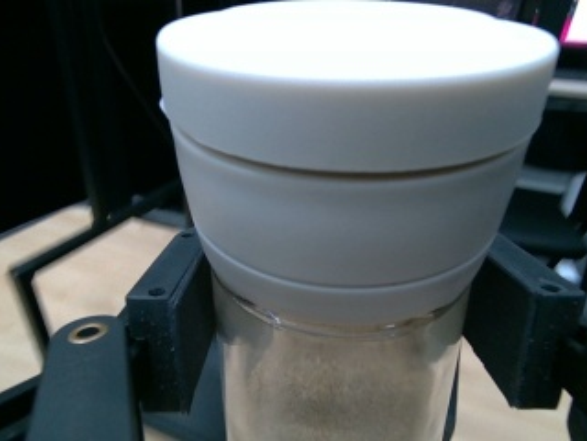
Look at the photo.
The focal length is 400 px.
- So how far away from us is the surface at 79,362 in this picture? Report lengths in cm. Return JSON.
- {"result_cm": 6.3}
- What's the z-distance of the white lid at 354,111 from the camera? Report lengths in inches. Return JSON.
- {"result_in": 1.9}
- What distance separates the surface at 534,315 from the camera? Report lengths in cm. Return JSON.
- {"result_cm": 7.1}
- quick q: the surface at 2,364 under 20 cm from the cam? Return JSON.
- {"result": false}
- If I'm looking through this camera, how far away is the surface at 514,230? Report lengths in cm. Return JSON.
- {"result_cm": 104.8}
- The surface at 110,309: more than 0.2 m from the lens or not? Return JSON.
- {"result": true}
